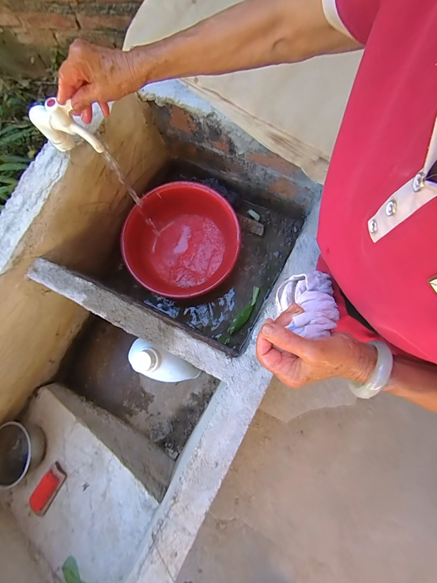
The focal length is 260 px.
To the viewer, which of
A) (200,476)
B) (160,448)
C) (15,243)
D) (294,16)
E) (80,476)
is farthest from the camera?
(160,448)

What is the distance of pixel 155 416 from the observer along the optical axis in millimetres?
809

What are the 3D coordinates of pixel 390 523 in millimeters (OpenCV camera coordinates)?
(744, 1005, 1131)

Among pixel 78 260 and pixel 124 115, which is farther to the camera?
pixel 78 260

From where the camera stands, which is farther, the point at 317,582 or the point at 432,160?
the point at 317,582

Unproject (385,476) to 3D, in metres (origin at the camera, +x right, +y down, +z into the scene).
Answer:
(0.771, 0.855, 1.208)

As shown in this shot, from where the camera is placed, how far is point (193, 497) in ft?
1.524

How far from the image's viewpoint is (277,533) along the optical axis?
1123 mm

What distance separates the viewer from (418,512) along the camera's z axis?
46.85 inches

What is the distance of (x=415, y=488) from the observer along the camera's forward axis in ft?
4.002

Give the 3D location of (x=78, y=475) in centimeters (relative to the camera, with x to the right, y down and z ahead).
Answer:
(-35.1, 46.0, 65.3)

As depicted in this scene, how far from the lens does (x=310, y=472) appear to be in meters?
1.161

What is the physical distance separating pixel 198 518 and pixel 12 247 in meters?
0.612

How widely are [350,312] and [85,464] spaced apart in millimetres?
721

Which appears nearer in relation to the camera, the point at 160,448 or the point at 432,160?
the point at 432,160

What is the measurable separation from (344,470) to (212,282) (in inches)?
42.87

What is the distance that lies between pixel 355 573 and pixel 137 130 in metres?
1.828

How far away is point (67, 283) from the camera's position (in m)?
0.547

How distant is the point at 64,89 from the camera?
38.7cm

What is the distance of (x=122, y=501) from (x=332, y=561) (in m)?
0.969

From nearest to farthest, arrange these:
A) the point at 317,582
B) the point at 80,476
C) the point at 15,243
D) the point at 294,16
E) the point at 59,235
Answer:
the point at 294,16
the point at 15,243
the point at 59,235
the point at 80,476
the point at 317,582

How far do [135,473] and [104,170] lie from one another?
727 mm

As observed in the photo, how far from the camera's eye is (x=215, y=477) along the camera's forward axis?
0.465m
